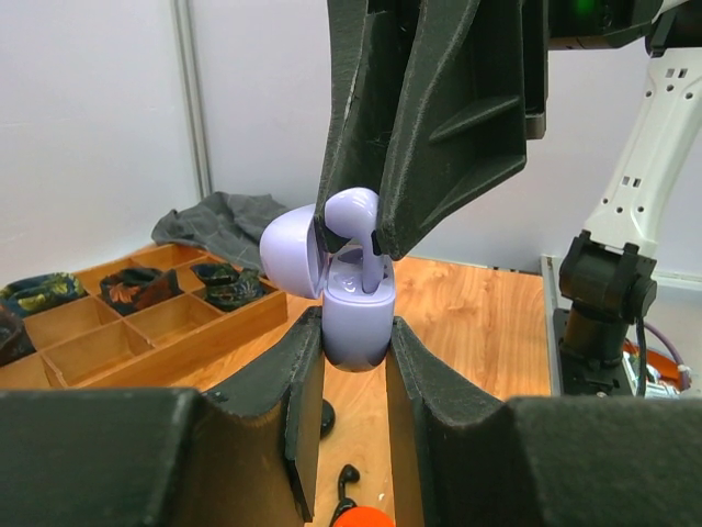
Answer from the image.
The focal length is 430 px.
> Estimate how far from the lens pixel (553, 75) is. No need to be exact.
Around 27 in
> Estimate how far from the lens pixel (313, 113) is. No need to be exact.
Around 33 in
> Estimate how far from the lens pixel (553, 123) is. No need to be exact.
Around 28 in
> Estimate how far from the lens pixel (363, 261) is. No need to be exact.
Around 5 in
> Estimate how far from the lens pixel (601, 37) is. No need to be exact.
Around 9 in
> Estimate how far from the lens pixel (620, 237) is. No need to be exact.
Around 17 in
